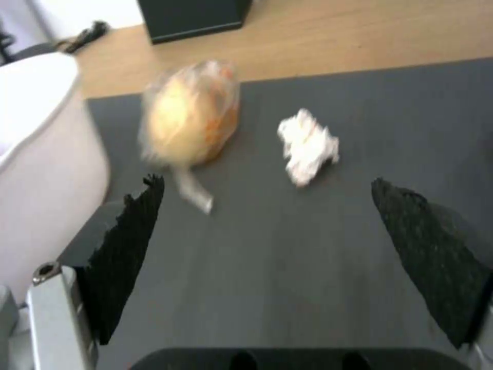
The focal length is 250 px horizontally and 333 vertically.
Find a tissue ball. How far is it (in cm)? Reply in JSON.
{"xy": [308, 145], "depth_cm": 21.1}
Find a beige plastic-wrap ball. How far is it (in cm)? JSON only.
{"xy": [190, 115], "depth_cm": 23.9}
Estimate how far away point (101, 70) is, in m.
0.530
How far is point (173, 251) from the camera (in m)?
0.197
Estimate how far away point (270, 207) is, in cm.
20.4
